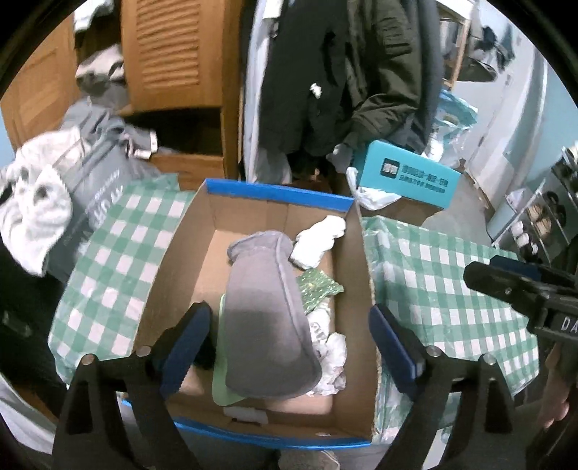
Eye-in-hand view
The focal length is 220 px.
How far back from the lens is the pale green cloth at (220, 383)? The pale green cloth at (220, 383) sits about 9.0 inches away.
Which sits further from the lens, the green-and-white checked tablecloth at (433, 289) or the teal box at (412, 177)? The teal box sits farther back.
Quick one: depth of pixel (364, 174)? Its depth is about 21.7 inches.
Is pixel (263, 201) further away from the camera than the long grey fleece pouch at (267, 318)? yes
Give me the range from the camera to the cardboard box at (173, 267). Estimated at 9.4 inches.
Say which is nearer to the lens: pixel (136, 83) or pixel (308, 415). The closer one is pixel (308, 415).
